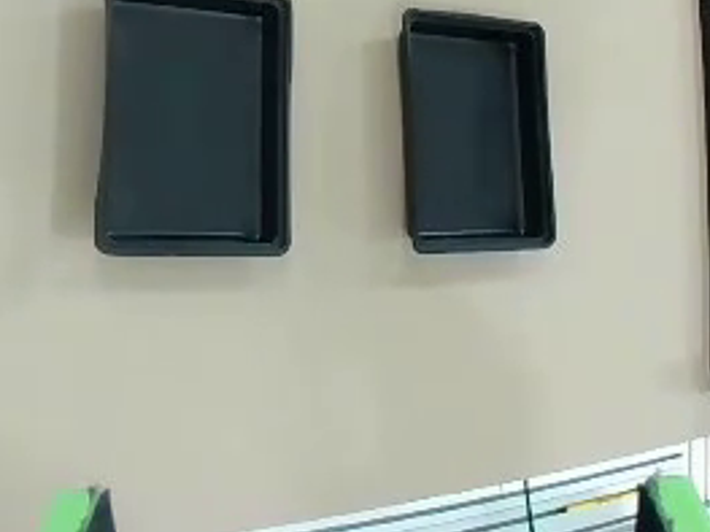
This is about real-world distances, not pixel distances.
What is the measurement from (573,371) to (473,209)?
0.581 ft

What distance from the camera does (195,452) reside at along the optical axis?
0.69 meters

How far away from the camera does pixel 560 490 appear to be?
3.280ft

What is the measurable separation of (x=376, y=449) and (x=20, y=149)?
350mm

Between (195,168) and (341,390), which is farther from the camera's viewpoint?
(341,390)

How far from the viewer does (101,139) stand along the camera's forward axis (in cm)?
62.7

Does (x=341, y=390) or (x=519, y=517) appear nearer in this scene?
(x=341, y=390)

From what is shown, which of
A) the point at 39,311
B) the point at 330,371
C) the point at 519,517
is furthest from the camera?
the point at 519,517

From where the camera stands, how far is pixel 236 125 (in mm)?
694

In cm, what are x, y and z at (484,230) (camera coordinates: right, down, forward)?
(10.6, -2.8, 79.3)

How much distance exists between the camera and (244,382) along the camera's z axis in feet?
2.30

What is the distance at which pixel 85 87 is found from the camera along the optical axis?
64.4 centimetres

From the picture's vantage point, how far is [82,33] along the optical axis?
64.2 cm

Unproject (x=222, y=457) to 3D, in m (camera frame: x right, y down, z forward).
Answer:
(-0.096, 0.139, 0.695)

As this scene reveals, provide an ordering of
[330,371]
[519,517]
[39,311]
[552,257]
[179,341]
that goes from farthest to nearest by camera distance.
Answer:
1. [519,517]
2. [552,257]
3. [330,371]
4. [179,341]
5. [39,311]

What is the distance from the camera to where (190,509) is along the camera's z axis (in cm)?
68.3

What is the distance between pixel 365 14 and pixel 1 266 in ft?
1.10

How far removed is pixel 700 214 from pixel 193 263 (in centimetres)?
51.3

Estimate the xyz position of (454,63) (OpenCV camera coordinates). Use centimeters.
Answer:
(8.1, -16.5, 78.1)

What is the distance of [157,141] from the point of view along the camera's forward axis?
66.7 cm

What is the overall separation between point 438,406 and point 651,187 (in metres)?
0.30

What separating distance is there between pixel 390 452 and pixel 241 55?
32.5 cm

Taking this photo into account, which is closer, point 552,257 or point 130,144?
point 130,144
